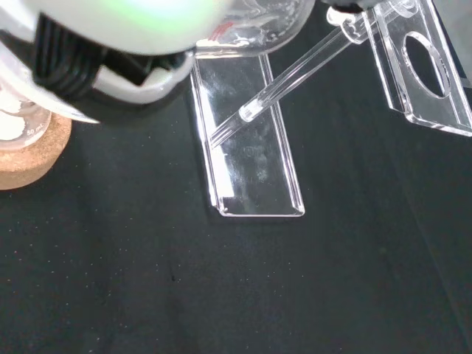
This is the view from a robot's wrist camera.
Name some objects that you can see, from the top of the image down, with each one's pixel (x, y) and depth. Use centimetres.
1. clear plastic tray: [391, 23]; 26.4 cm
2. clear glass rod: [336, 42]; 32.0 cm
3. clear acrylic stand: [240, 119]; 40.7 cm
4. clear glass beaker: [23, 122]; 25.1 cm
5. clear plastic tray: [252, 173]; 39.6 cm

